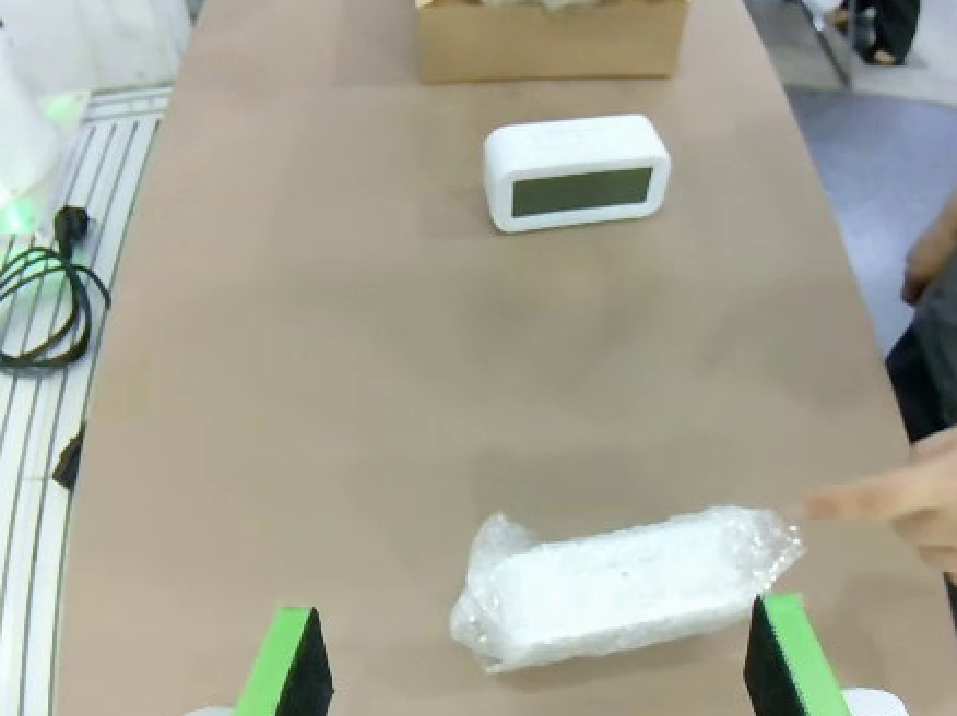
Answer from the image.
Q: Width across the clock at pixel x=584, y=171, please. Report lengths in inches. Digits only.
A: 3.2
